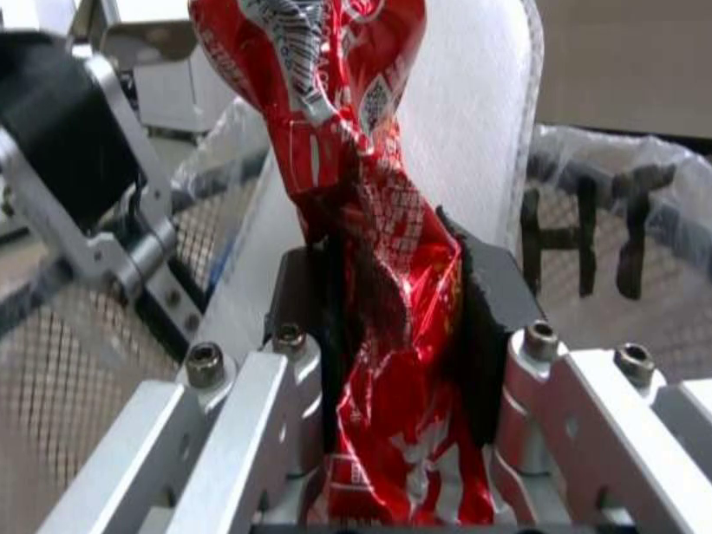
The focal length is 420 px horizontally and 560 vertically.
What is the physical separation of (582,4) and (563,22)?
8.2cm

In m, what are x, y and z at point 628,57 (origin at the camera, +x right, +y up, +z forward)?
(1.086, 0.627, 1.681)

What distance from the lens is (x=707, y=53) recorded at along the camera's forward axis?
1.540m

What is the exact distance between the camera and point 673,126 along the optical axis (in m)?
1.643

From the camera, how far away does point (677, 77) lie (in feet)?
5.261

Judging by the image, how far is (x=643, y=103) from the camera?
1685mm

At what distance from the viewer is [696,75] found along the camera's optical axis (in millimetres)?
1571

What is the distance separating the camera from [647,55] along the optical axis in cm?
164.3

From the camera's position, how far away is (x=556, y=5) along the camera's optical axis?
1.784 meters

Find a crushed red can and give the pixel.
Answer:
(350,197)

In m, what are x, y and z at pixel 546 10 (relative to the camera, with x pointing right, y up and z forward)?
(0.816, 0.822, 1.795)

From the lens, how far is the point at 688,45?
1567 mm
